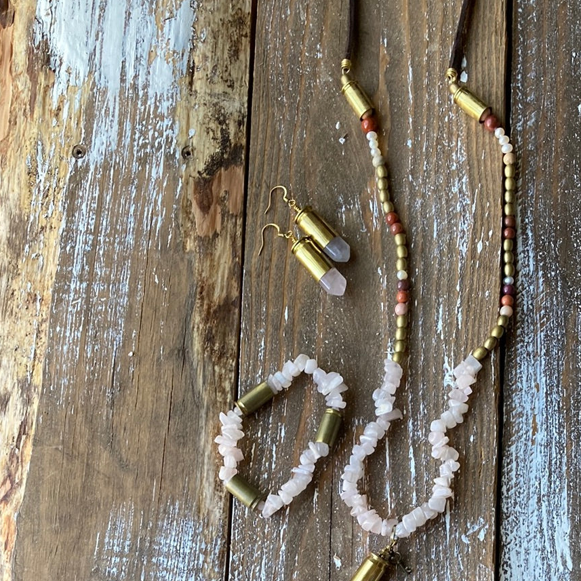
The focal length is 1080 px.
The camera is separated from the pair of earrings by 52.1 cm.
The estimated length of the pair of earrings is 6.0 cm.
